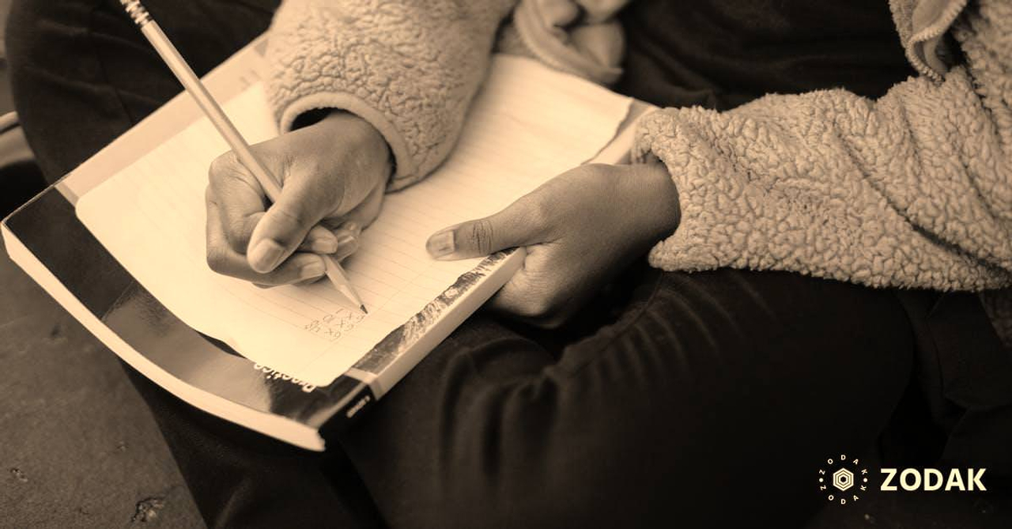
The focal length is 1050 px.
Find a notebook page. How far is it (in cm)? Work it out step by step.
Position in the image: (393, 247)
Opposite edges: (141, 283), (615, 130)
Apparent span = √((615 - 141)² + (283 - 130)²) = 498 px
Physical span ≈ 25.0 cm
Distance = focal length × physical span / apparent span = 1050 × 25.0 / 498 = 52.7 cm
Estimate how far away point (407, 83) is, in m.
0.538
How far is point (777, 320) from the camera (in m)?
0.491
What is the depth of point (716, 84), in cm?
60.1
